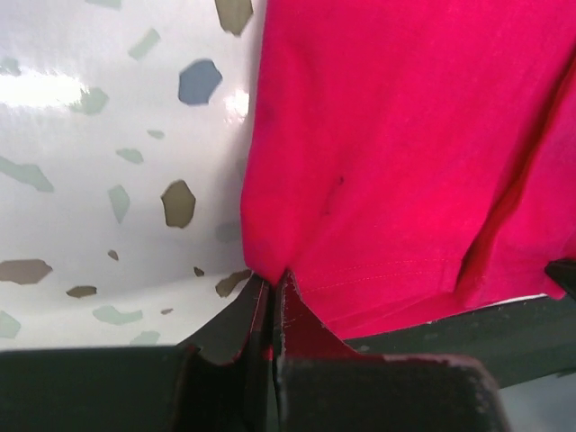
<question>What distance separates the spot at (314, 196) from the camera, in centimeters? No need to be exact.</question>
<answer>roughly 14 centimeters</answer>
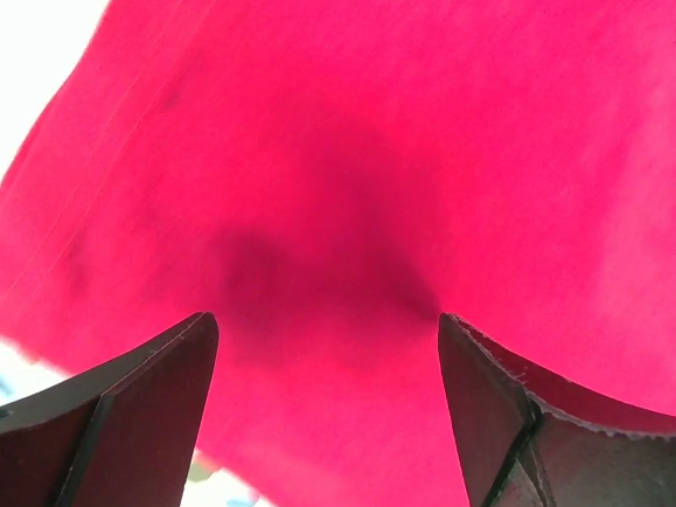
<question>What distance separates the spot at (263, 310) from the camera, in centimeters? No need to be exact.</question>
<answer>roughly 16 centimeters</answer>
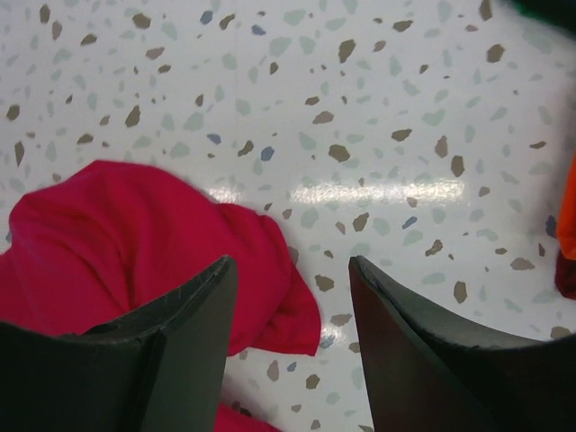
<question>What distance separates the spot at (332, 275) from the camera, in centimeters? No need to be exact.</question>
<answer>roughly 35 centimeters</answer>
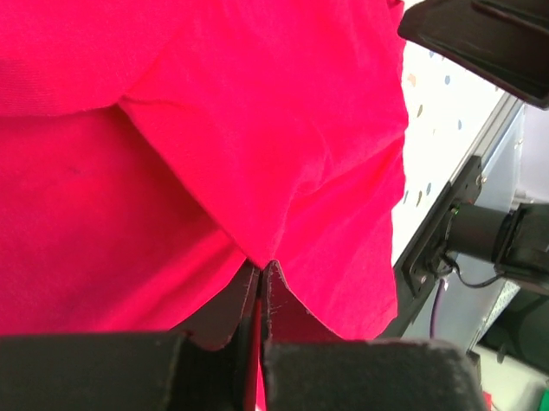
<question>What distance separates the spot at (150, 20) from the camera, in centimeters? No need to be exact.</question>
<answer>roughly 12 centimeters</answer>
